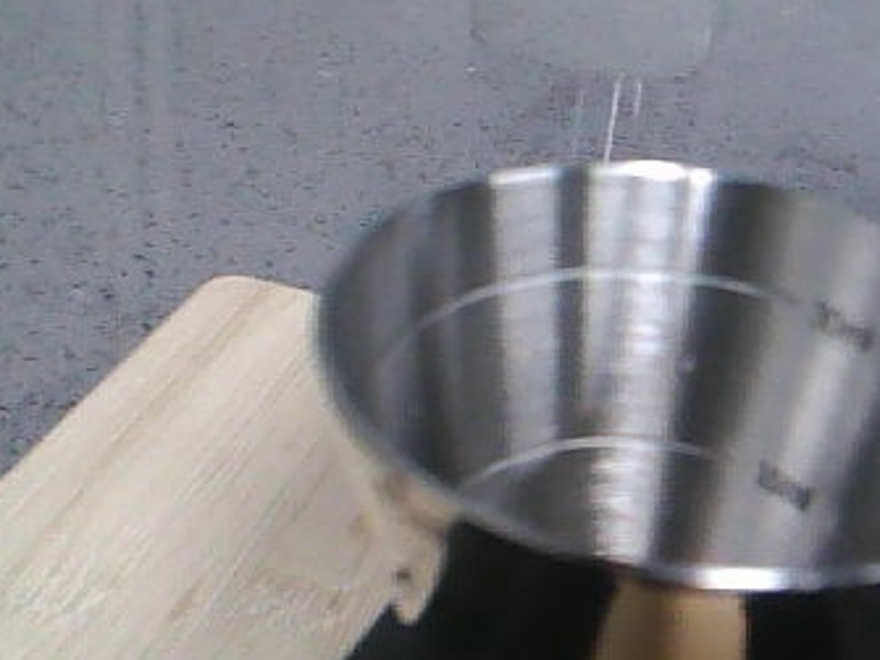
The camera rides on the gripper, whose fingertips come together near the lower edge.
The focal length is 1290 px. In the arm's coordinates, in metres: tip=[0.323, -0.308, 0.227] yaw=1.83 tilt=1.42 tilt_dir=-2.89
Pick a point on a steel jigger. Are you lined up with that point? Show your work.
Steel jigger: at (686, 379)
Spot straight below the gripper: (629, 652)
Gap right in the image ≈ 0.002 m
Gap up in the image ≈ 0.008 m
Image right, in the arm's axes = (cos(yaw), sin(yaw)) = (cos(1.83), sin(1.83)) = (-0.256, 0.967)
Image up, in the arm's axes = (-sin(yaw), cos(yaw)) = (-0.967, -0.256)
Move = gap right · image right + gap up · image up = 0.002 · (-0.256, 0.967) + 0.008 · (-0.967, -0.256) = (-0.008, 0.000) m
Target = tip + move = (0.323, -0.308) + (-0.008, 0.000) = (0.315, -0.308) m
Length of the move = √((-0.008)² + 0.000²) = 0.008 m
Lined up (within 0.02 m)? 0.008 < 0.02, so yes
